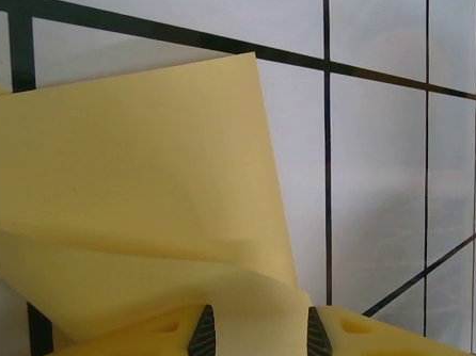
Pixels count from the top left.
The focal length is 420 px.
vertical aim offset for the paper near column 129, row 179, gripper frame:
Up by 3.1 cm.
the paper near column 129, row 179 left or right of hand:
Left.
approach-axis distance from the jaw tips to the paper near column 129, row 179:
1.0 cm.
